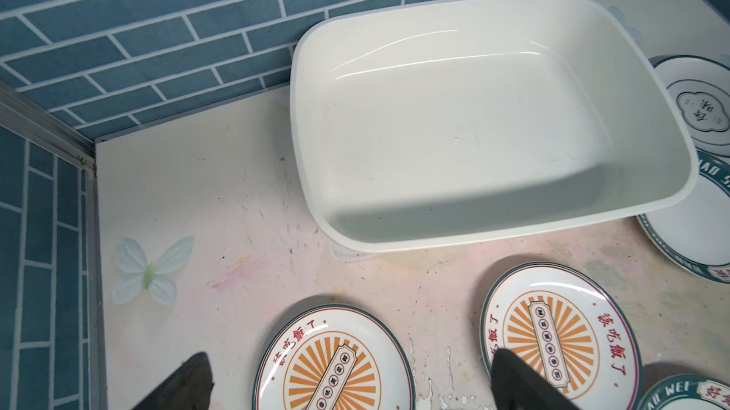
Q: Answer left or right: which side of the cream plastic bin at 483,117 is the hand on in the photo?
A: Left
Q: From the camera's view, does the gripper sit left or right of the plate at 551,316?
A: Left
Q: Picture-wise, does getting the plate at 551,316 to the cream plastic bin at 483,117 require moving it down or up?
A: Up
